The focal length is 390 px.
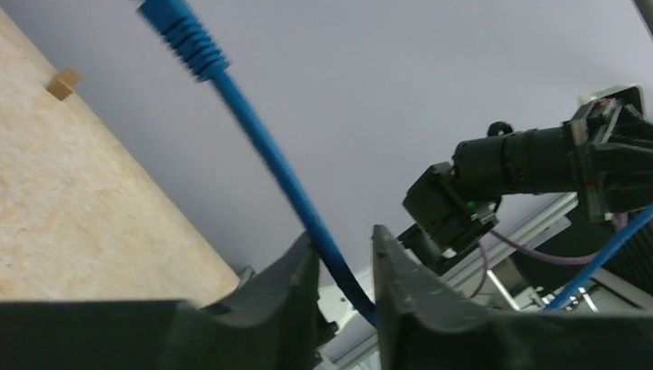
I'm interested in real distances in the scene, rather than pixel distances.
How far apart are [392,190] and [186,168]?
40.8 cm

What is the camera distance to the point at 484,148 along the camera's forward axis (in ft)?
1.160

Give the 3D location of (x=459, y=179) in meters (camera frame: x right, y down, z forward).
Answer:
(0.128, -0.005, 0.370)

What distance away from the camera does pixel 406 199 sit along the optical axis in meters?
0.414

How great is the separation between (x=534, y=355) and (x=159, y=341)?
0.033m

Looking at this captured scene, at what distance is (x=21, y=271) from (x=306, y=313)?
38.1 centimetres

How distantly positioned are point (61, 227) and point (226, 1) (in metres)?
0.483

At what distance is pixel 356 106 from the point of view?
0.764 metres

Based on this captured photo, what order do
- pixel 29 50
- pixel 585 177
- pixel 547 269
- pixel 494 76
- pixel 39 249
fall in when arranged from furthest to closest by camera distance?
pixel 547 269
pixel 494 76
pixel 29 50
pixel 39 249
pixel 585 177

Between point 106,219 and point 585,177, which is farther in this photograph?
point 106,219

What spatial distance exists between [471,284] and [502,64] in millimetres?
458

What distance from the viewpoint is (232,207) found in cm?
79.5

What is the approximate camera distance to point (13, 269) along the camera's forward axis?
1.211ft

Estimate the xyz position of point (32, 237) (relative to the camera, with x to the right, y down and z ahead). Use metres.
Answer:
(-0.298, 0.053, 0.411)

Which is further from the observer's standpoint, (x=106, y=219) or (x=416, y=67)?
(x=416, y=67)

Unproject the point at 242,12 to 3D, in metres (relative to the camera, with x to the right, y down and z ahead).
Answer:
(-0.154, -0.318, 0.727)

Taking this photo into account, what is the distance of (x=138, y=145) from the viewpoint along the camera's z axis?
763mm

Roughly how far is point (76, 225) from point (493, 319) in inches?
21.15

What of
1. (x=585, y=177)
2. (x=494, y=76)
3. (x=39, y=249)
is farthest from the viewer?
(x=494, y=76)

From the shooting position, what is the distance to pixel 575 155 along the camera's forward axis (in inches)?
10.84

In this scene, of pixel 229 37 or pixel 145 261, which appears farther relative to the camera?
pixel 229 37

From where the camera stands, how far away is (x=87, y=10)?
2.361 feet

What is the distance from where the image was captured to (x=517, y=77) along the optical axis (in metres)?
0.762
